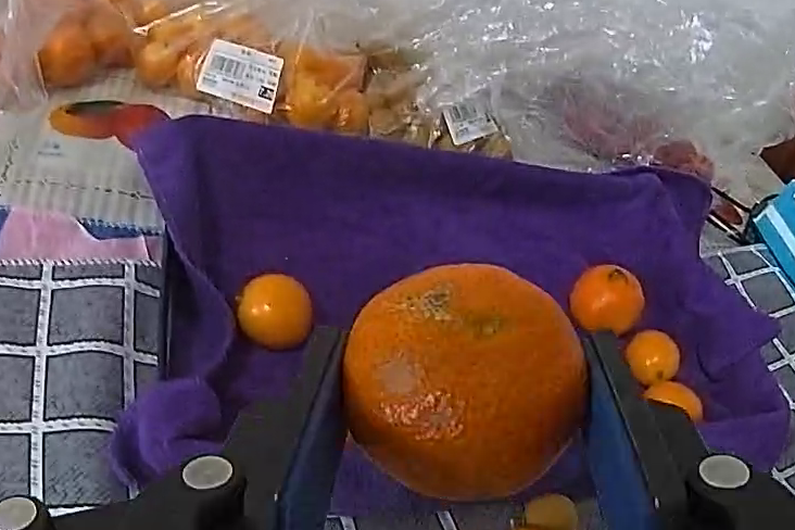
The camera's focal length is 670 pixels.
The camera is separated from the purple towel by 40cm.
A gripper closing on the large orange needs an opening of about 4cm.
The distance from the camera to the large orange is 10cm.
